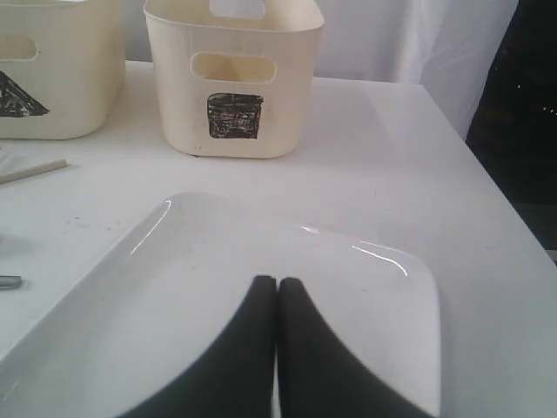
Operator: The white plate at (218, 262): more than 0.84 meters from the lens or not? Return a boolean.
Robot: false
